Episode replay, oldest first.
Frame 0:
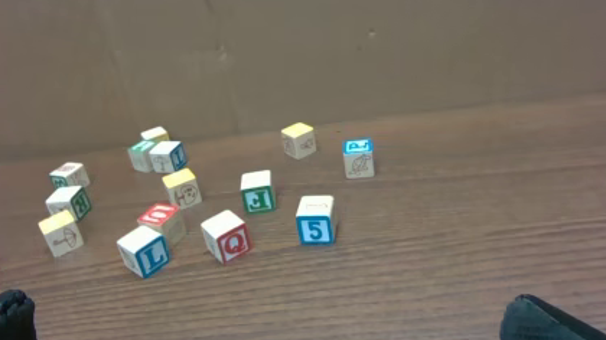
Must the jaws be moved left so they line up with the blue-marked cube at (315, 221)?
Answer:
no
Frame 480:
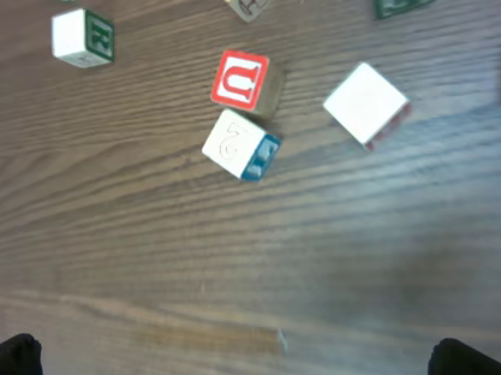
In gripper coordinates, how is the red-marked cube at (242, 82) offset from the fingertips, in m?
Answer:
To get to the red-marked cube at (242, 82): 0.003 m to the left, 0.048 m up and 0.157 m forward.
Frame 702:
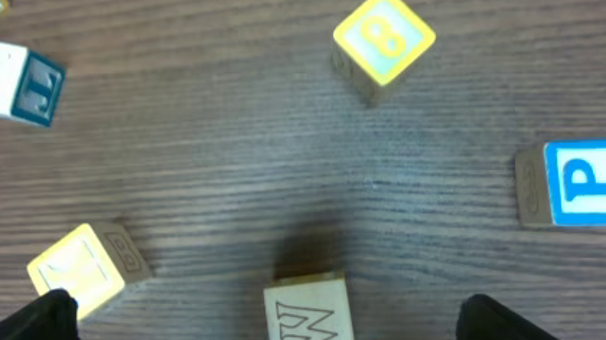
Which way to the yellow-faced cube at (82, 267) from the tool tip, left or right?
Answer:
That's left.
